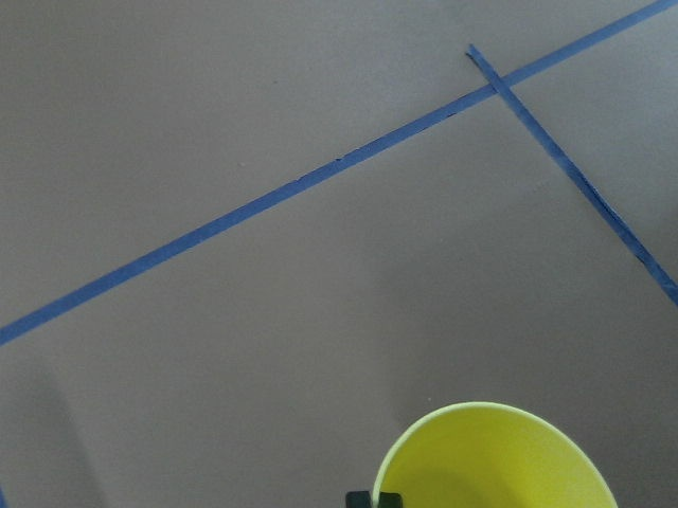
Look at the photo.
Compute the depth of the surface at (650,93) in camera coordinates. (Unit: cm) ~36.7cm
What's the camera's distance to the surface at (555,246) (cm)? ~32.1cm
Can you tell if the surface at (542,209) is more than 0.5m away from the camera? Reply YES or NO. NO
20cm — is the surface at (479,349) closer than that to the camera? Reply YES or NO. NO
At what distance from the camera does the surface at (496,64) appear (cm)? ~37.0cm
